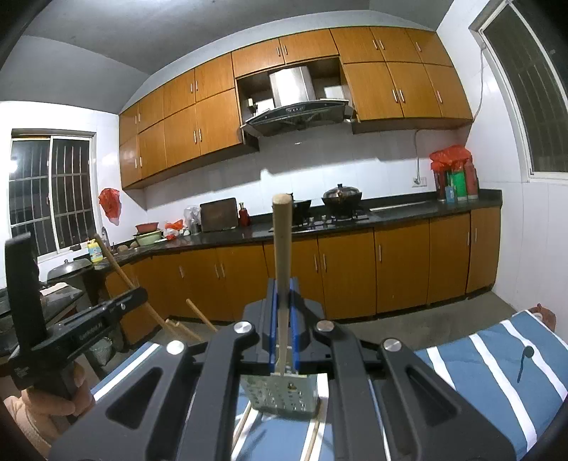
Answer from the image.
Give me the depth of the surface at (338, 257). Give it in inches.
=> The camera is 56.0 inches from the surface at (338, 257).
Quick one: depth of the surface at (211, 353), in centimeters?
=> It's roughly 6.3 centimeters from the lens.
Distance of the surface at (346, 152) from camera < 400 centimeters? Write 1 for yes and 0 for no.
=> 1
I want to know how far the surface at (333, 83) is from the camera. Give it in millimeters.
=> Looks like 1695 millimeters.
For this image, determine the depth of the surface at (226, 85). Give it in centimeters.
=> I'd estimate 154.4 centimeters.
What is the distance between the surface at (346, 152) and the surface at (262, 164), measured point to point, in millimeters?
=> Around 792 millimeters.
